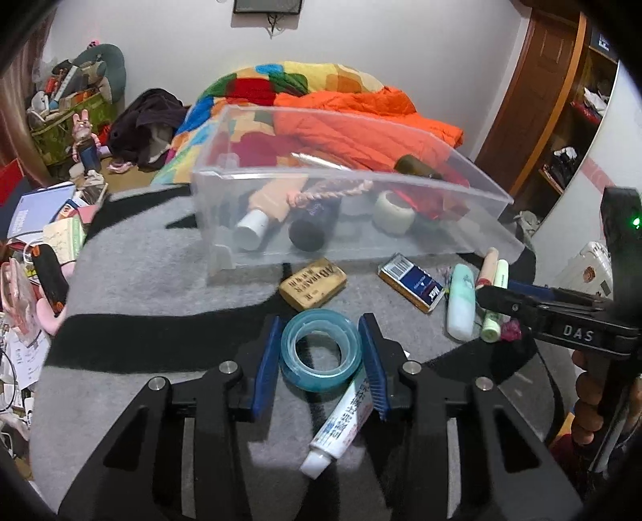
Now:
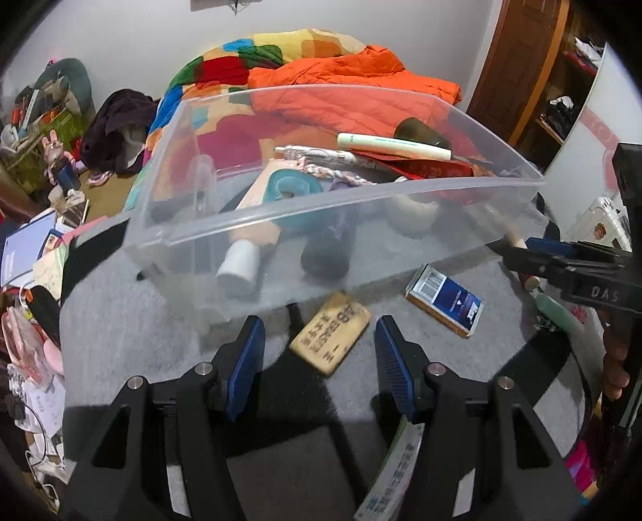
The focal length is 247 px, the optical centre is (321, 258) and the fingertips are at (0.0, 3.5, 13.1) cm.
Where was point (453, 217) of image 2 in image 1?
[429, 228]
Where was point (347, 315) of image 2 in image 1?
[327, 272]
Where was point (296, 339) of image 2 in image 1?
[285, 281]
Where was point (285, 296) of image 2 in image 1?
[281, 257]
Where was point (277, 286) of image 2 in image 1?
[276, 250]
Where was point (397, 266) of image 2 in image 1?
[373, 253]
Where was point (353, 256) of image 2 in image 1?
[335, 239]
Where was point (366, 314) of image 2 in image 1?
[343, 275]
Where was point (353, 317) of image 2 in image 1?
[332, 274]
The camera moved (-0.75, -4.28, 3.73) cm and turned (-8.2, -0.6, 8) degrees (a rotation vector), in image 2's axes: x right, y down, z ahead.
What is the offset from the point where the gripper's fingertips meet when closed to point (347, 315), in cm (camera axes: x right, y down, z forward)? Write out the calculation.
Same point in image 1: (327, 272)
Lens distortion: small
Without the rotation = (327, 272) rotated by (8.2, 0.6, -8) degrees = (329, 236)
Shift in y = 236 - 315 = -79 px
Pixels from centre = 236 - 258 = -22 px
Depth = (focal length * move down - pixels from centre * move ahead) / shift = (247 * (-4.28) - (-22) * 3.73) / (-79) = (-1057.16 - (-82.06)) / (-79) = -975.1 / (-79) = 12.3 cm
Right of the camera = (x - centre x) * depth / focal length = (347 - 321) * 12.3 / 247 = 1.3 cm
Down from the camera = (y - centre y) * depth / focal length = (315 - 258) * 12.3 / 247 = 2.8 cm
From the fingertips = (right, down, depth) - fingertips = (1.3, 2.8, 12.3) - (0.0, 3.5, 13.1) = (1.3, -0.7, -0.8) cm
Between the fingers? yes
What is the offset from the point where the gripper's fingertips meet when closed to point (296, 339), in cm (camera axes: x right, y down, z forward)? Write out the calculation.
Same point in image 1: (285, 281)
Lens distortion: small
Without the rotation = (285, 281) rotated by (8.2, 0.6, -8) degrees = (289, 250)
Shift in y = 250 - 339 = -89 px
Pixels from centre = 250 - 258 = -8 px
Depth = (focal length * move down - pixels from centre * move ahead) / shift = (247 * (-4.28) - (-8) * 3.73) / (-89) = (-1057.16 - (-29.84)) / (-89) = -1027.32 / (-89) = 11.5 cm
Right of the camera ≈ -1.2 cm
Down from the camera ≈ 4.0 cm
From the fingertips = (right, down, depth) - fingertips = (-1.2, 4.0, 11.5) - (0.0, 3.5, 13.1) = (-1.2, 0.5, -1.6) cm
Between the fingers? yes
